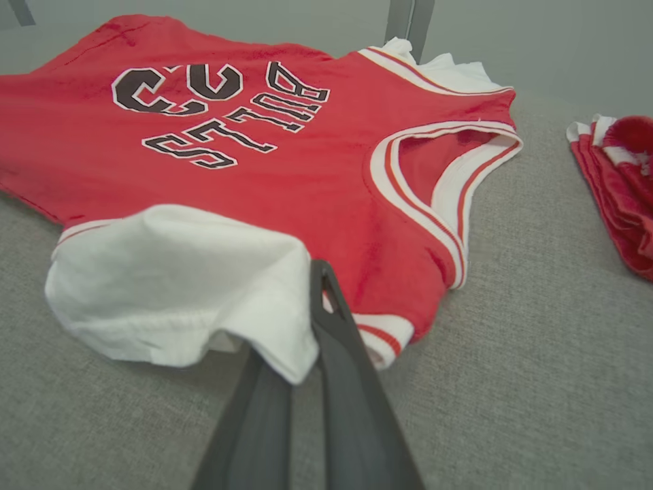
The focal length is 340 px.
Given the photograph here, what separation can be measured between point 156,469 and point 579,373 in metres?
0.166

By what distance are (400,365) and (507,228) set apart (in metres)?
0.100

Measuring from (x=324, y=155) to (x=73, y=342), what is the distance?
0.510 feet

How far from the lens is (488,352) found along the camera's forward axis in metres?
0.142

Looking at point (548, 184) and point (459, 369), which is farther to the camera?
point (548, 184)

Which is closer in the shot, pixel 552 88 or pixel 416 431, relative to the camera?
pixel 416 431

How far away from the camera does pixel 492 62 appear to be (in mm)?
554

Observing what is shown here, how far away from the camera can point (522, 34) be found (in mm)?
518

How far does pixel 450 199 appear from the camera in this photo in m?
0.190

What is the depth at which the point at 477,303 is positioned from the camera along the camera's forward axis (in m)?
0.155

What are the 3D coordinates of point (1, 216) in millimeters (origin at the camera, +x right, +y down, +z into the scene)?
(-187, -16, 172)

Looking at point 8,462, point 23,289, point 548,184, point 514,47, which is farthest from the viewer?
point 514,47

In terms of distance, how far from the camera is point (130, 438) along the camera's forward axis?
114 millimetres

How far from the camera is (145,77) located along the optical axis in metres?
0.252

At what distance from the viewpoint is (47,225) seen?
168 mm

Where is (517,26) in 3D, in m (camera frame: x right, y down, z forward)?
(0.287, -0.329, 0.513)

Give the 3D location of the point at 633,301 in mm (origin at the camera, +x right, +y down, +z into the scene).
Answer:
(142, 26, 163)

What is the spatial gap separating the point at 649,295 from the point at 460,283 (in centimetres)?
9.4

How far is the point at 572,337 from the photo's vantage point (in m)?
0.149

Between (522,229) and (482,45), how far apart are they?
49.3 centimetres

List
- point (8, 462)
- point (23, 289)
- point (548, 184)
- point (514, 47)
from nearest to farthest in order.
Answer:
point (8, 462) < point (23, 289) < point (548, 184) < point (514, 47)

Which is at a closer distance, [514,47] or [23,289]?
[23,289]

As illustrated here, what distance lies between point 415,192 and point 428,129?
5.5 centimetres
